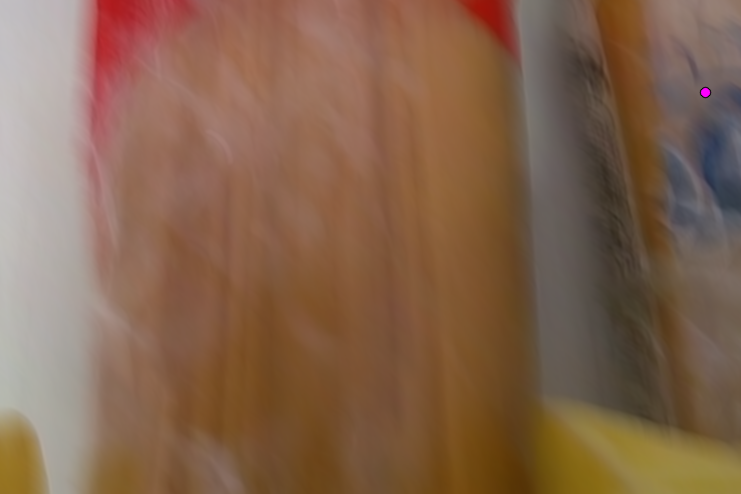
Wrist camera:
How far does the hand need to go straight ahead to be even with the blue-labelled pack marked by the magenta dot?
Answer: 2.7 cm
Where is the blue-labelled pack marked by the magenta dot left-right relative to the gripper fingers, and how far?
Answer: right: 6.0 cm
